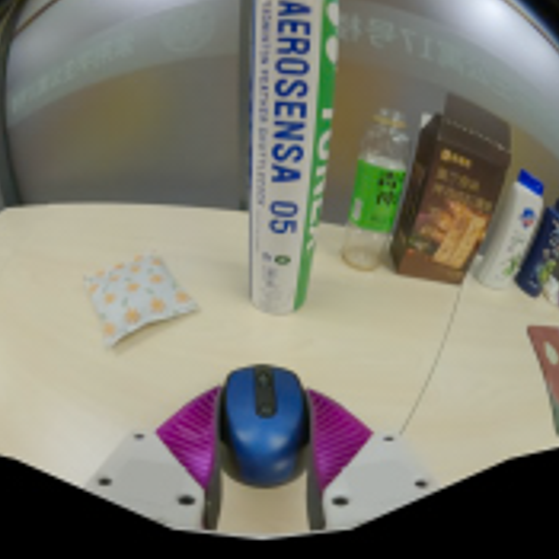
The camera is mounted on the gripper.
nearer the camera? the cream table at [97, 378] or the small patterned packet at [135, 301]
The cream table.
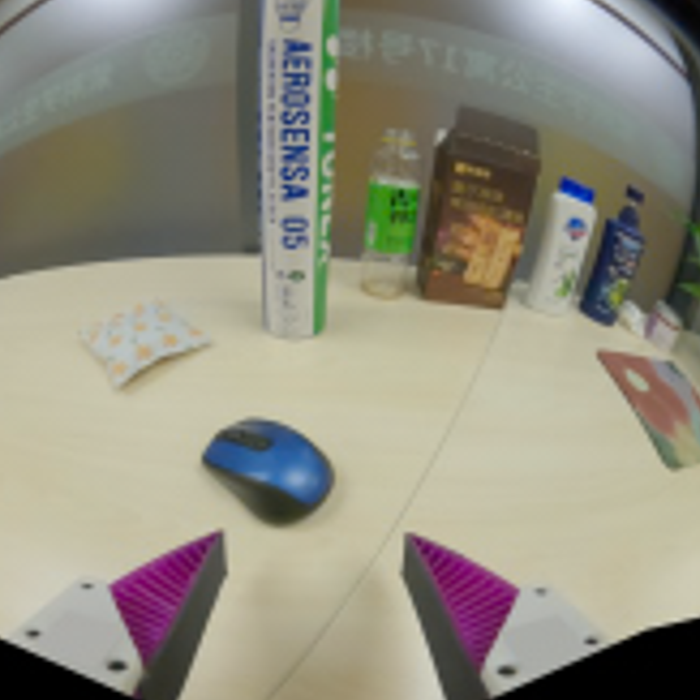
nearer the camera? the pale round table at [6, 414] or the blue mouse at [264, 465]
The blue mouse.
